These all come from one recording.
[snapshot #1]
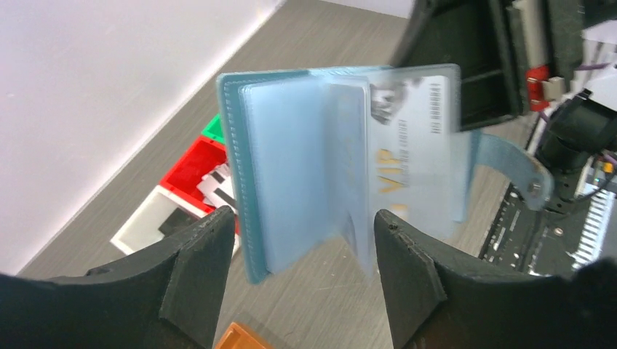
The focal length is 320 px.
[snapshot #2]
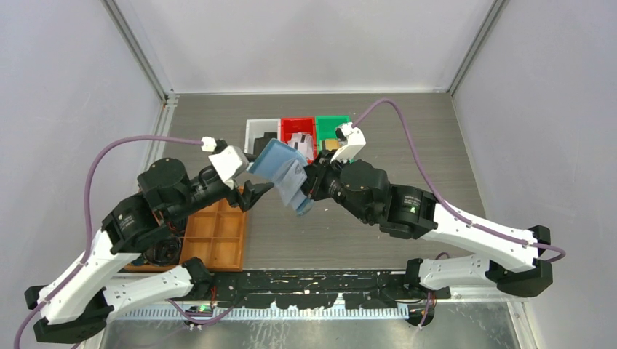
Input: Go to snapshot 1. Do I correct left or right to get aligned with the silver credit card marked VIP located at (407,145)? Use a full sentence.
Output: Relative to the gripper, the silver credit card marked VIP located at (407,145) is on the right.
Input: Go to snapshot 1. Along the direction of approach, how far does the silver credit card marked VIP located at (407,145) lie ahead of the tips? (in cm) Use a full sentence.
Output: The forward offset of the silver credit card marked VIP located at (407,145) from the gripper's fingertips along the tool axis is 3.1 cm.
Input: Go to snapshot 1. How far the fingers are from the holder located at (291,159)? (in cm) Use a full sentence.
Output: From the end effector fingertips to the holder located at (291,159) it is 2.7 cm.
